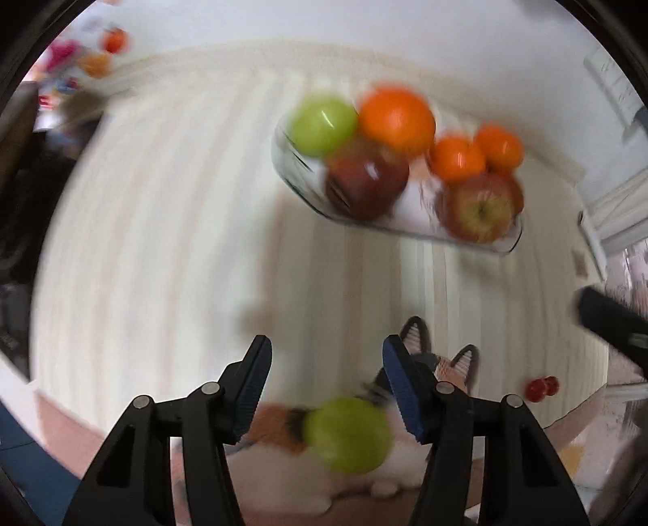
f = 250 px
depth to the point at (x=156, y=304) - 18 centimeters.
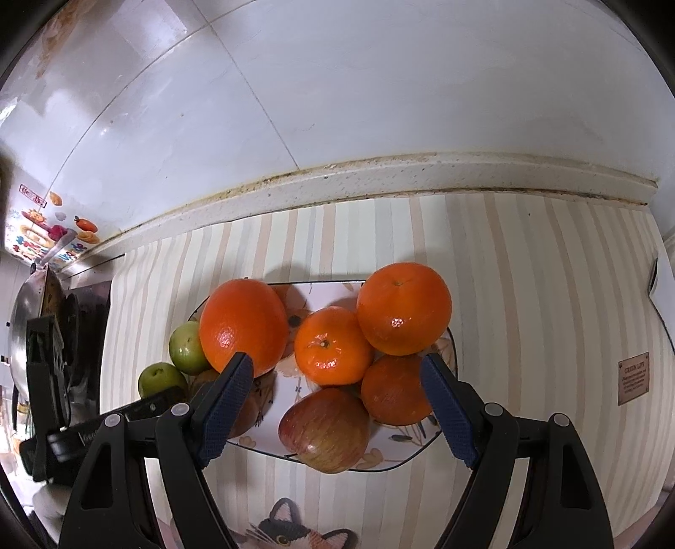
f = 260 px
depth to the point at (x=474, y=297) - 21 centimeters.
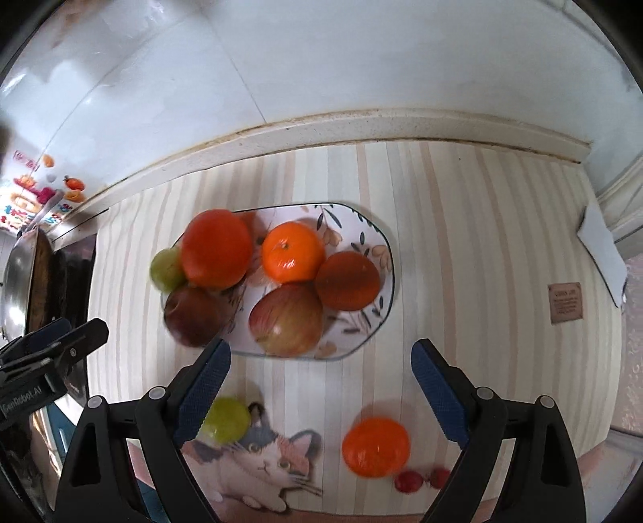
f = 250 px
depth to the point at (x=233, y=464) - 23 centimeters.
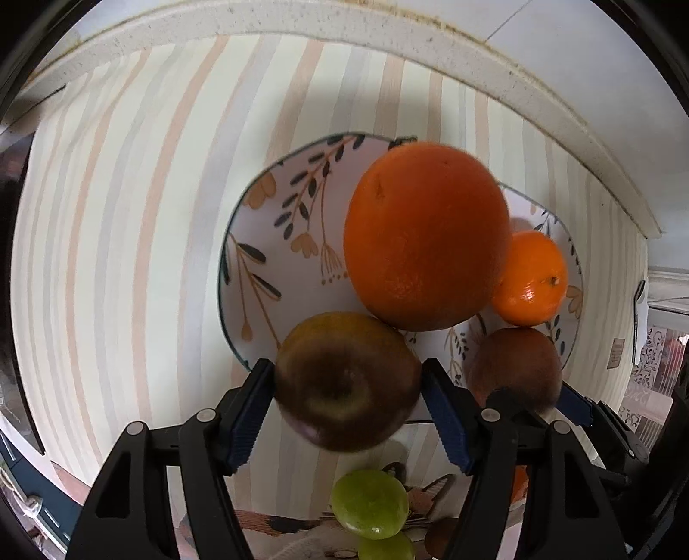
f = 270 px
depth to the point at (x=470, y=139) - 16 centimeters.
